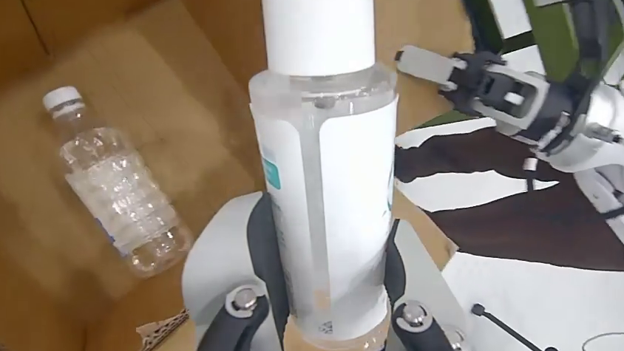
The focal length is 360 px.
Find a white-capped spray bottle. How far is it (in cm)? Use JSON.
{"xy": [324, 105], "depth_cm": 8.4}
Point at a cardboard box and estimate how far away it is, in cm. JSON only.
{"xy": [12, 319], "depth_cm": 22.3}
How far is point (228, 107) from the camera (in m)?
0.411
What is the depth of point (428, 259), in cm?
11.3
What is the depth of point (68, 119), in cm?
30.7
